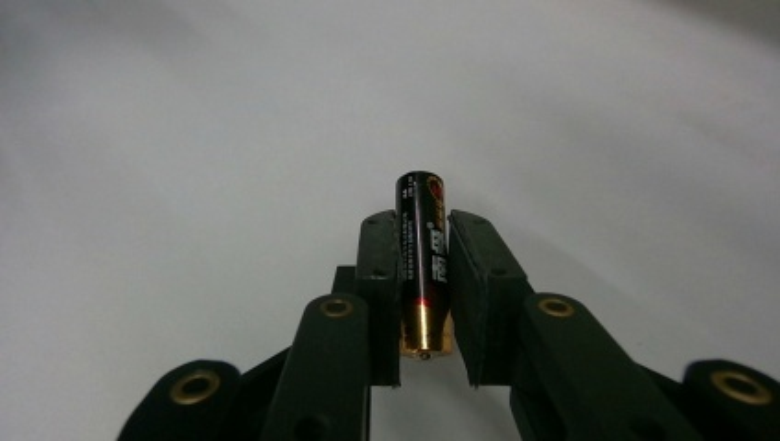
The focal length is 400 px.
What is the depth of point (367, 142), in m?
0.15
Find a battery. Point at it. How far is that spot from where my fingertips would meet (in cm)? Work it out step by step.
Where the fingertips would meet: at (420, 243), depth ≈ 11.2 cm
Battery: at (420, 219), depth ≈ 9.3 cm
Forward = object depth − fingertip depth = 9.3 − 11.2 = -1.9 cm
Right of the fingertips ≈ -0.2 cm
Down from the fingertips ≈ -0.7 cm
Total distance = √(forward² + right² + down²) = √((-1.9)² + (-0.2)² + (-0.7)²) = 2.0 cm
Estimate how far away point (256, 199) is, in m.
0.14
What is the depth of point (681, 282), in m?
0.11
